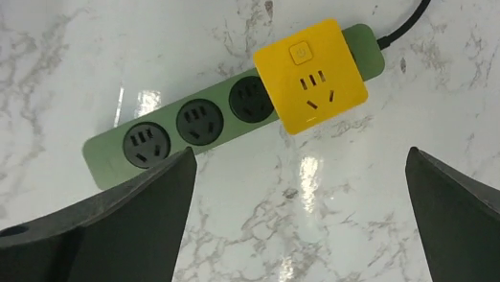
Suppose the picture is rotated 270 degrees counterclockwise. Is the green power strip then in the bottom or top half?
Top
Which sits closer to the frame's right border: the yellow plug or the green power strip?
The yellow plug
In OpenGL-style texture coordinates with v = 0 at the bottom of the image, which has the greater v, the green power strip or the yellow plug?
The yellow plug
